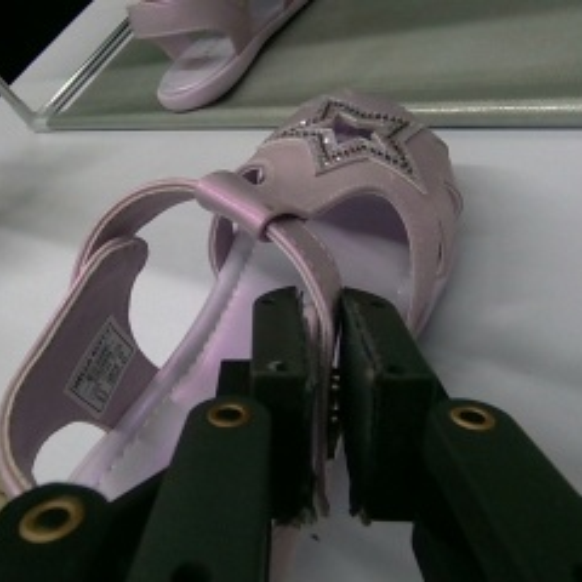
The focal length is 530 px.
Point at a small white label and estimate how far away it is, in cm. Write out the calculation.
Location: (93, 384)
Endpoints: (83, 400), (123, 334)
Size in the image = sqrt((123 - 83)^2 + (400 - 334)^2) = 77 px
True size ≈ 2.0 cm
Distance = focal length * true size / size in the image = 530 * 2.0 / 77 = 13.8 cm
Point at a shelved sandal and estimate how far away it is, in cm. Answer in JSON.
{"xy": [214, 25], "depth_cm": 29.6}
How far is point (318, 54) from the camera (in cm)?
30.3
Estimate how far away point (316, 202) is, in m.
0.126
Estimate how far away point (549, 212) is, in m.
0.174
